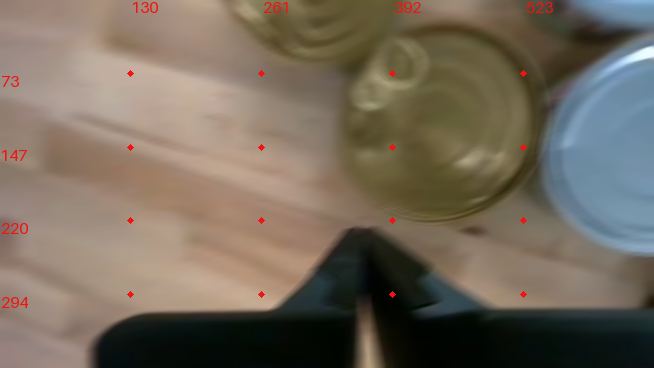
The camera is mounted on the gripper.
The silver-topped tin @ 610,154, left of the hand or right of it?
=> right
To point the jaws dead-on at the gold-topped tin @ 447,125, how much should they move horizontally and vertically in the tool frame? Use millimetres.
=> Just 40 millimeters to the right and 29 millimeters up.
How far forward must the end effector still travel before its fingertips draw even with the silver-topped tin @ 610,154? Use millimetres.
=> About 31 millimeters, forward only.
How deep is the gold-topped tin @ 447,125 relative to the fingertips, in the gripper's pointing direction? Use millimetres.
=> 52 millimeters in the pointing direction.
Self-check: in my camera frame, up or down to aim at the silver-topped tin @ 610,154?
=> Shift up.
